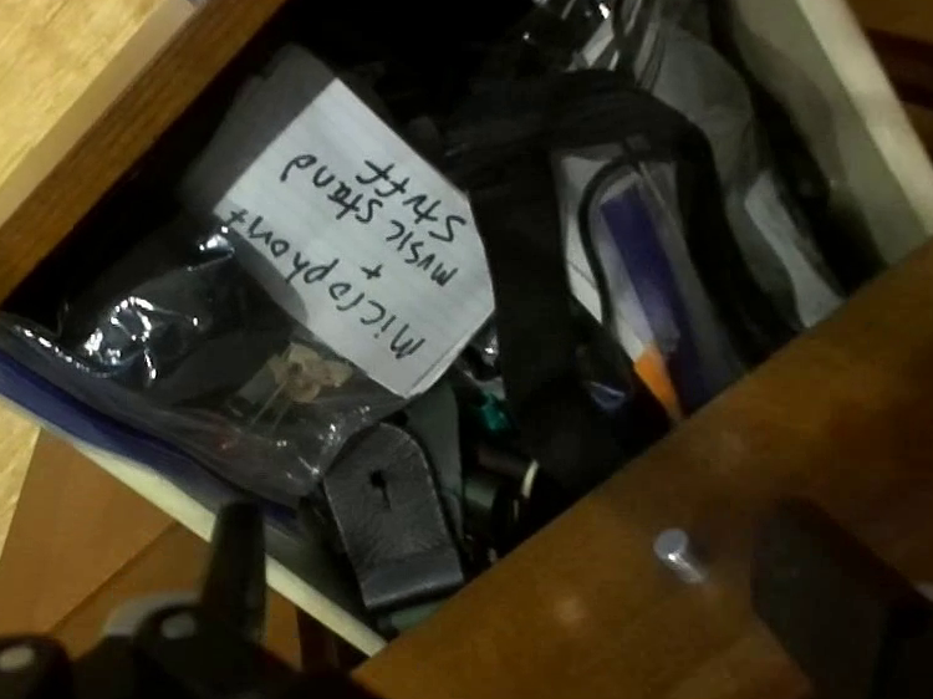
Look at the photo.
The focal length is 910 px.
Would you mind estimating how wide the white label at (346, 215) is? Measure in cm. 7.4 cm
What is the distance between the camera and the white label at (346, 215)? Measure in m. 0.336 m
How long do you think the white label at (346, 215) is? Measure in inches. 5.2 in
